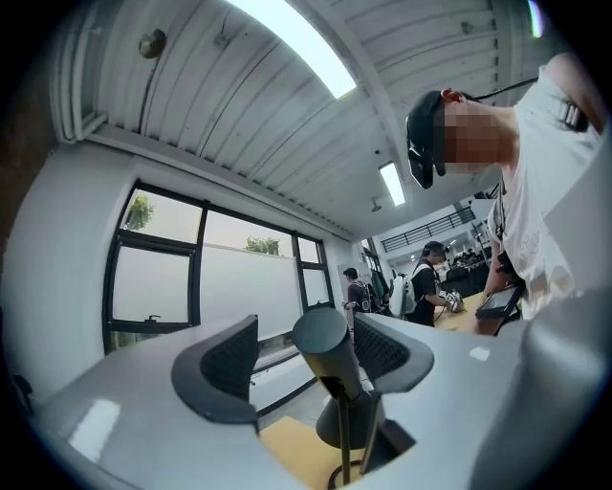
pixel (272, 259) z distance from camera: 7.6 ft
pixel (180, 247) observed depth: 4.2 ft
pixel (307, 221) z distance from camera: 9.4 ft
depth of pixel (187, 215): 4.9 ft
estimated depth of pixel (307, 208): 9.1 ft
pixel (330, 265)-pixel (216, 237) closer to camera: pixel (216, 237)
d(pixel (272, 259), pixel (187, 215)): 4.5 ft
